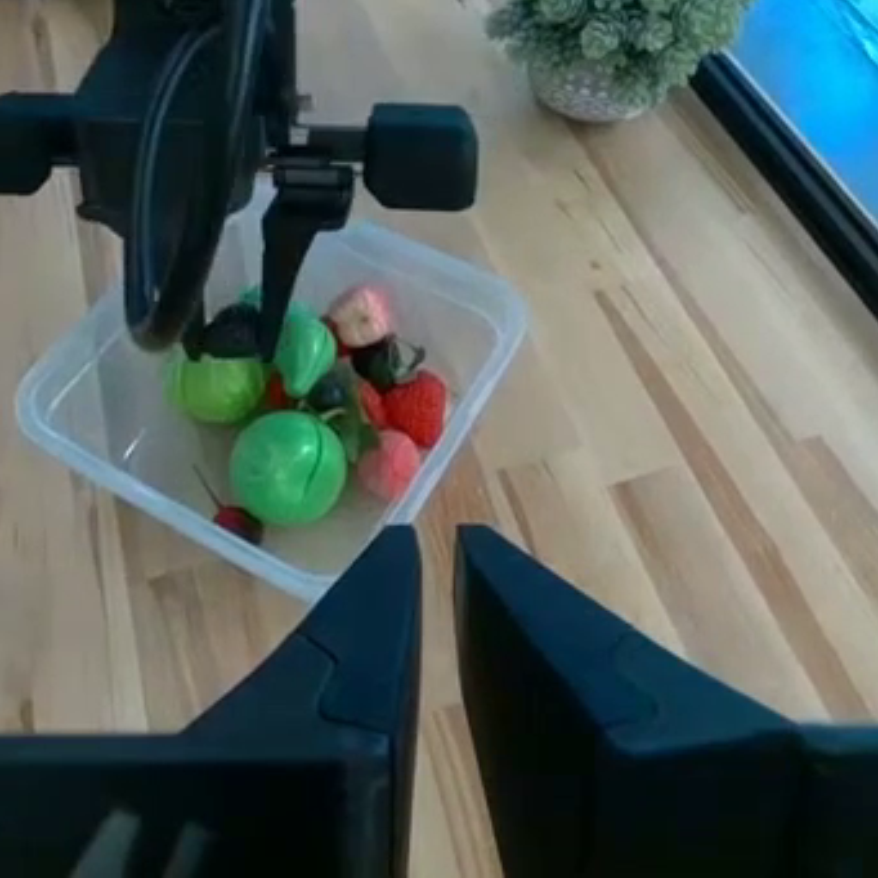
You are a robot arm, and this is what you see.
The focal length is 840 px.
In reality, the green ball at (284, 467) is 2.0 inches wide.
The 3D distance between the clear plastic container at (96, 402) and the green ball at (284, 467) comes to 4.7 inches.
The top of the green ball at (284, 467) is 1.7 inches above the tabletop.
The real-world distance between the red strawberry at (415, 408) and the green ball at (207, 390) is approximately 3.8 inches.
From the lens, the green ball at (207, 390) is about 15.1 inches away.
